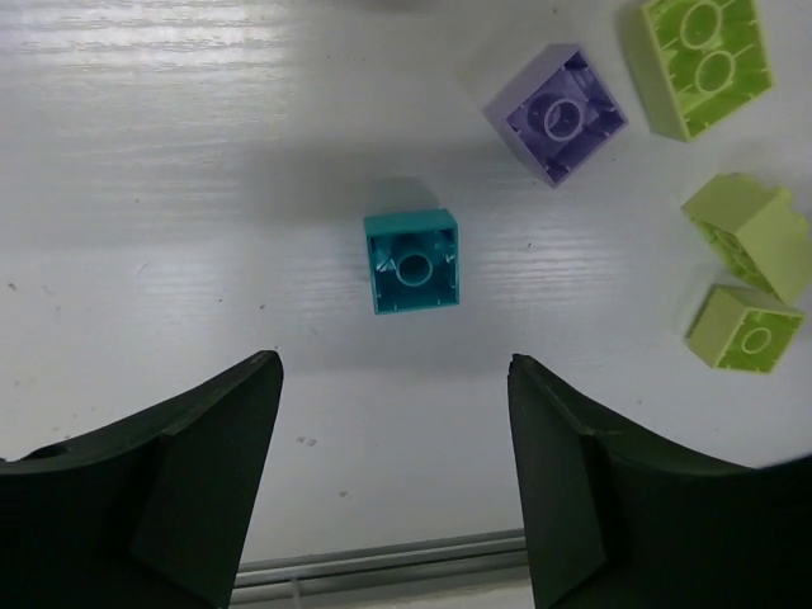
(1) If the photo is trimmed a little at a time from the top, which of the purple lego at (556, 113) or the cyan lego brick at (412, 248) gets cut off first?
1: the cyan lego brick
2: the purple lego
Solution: 2: the purple lego
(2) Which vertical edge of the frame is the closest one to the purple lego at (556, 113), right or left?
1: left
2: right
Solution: 2: right
